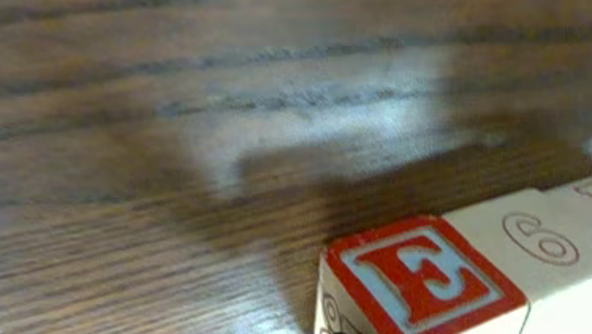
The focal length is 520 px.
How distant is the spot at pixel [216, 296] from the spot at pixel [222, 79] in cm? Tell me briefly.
Roughly 4.4 cm in a straight line.
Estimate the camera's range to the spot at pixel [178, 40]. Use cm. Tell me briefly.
About 7.4 cm.
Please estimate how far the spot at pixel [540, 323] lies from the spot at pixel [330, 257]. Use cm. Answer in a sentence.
They're about 4.2 cm apart.
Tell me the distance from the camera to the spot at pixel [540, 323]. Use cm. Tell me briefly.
About 9.4 cm from the camera.
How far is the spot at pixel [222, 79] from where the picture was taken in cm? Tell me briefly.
About 7.9 cm from the camera.
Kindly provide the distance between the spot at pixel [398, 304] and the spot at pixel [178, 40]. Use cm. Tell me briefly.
~5.5 cm
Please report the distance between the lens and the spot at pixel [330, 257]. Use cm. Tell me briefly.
9.7 cm from the camera.
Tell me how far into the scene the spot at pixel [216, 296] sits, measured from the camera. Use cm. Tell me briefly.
10.0 cm or so.
